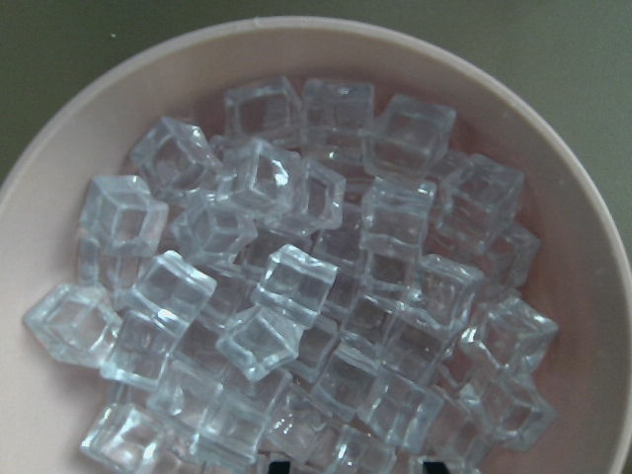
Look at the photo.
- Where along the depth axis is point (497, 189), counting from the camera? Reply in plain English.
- Point (497, 189) sits 149 mm from the camera.
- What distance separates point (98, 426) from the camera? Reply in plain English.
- Point (98, 426) is at a depth of 170 mm.
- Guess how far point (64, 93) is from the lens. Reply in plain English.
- From where the picture was taken, point (64, 93) is about 230 mm away.
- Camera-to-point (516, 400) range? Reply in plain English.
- Looking through the camera, point (516, 400) is about 165 mm away.
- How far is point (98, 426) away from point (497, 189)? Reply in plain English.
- The real-world distance between point (98, 426) and point (497, 189) is approximately 166 mm.
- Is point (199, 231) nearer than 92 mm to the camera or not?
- no
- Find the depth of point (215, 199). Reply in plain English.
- The scene depth at point (215, 199) is 162 mm.
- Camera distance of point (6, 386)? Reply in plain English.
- The scene depth at point (6, 386) is 146 mm.
